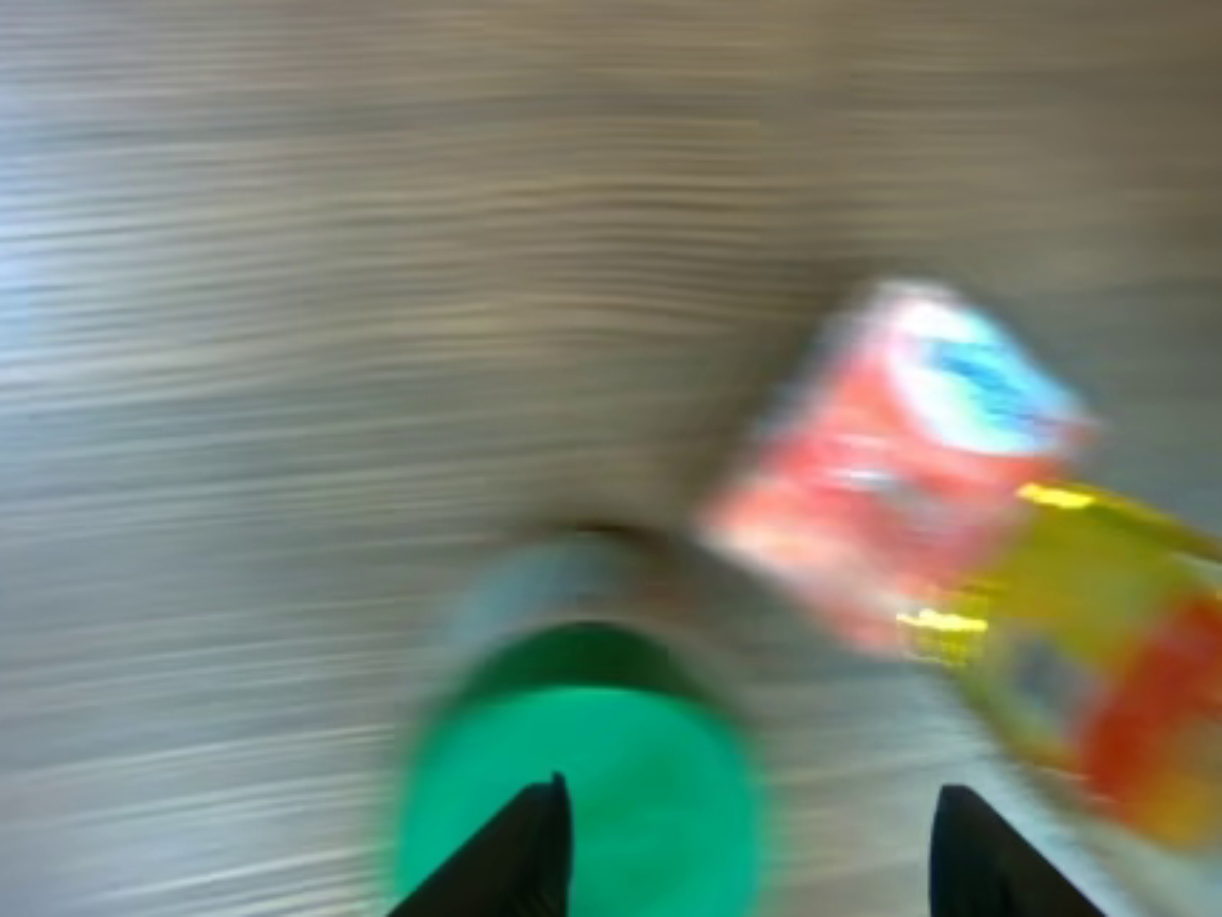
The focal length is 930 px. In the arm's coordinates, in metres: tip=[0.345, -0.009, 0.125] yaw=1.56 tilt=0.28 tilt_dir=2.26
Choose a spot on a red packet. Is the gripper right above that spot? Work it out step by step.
Red packet: at (863, 507)
Going straight down, the gripper lands at: (630, 500)
Error right in the picture ≈ 0.048 m
Error up in the picture ≈ 0.004 m
Picture right, in the arm's axes = (cos(yaw), sin(yaw)) = (cos(1.56), sin(1.56)) = (0.011, 1.000)
Picture up, in the arm's axes = (-sin(yaw), cos(yaw)) = (-1.000, 0.011)
Move = error right * picture right + error up * picture up = 0.048 * (0.011, 1.000) + 0.004 * (-1.000, 0.011) = (-0.003, 0.048) m
New position = tip + move = (0.345, -0.009) + (-0.003, 0.048) = (0.342, 0.039) m
Distance to move = sqrt((-0.003)^2 + 0.048^2) = 0.048 m
Lined up (within 0.02 m)? 0.048 >= 0.02, so no
